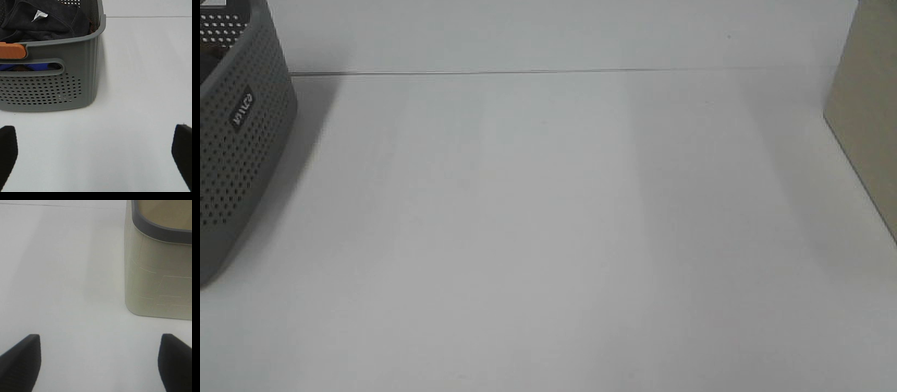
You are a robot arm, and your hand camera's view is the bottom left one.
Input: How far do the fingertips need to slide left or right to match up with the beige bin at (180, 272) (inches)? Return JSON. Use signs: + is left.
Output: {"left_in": -4.7}
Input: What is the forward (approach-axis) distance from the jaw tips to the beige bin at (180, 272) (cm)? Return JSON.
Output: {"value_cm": 19.5}
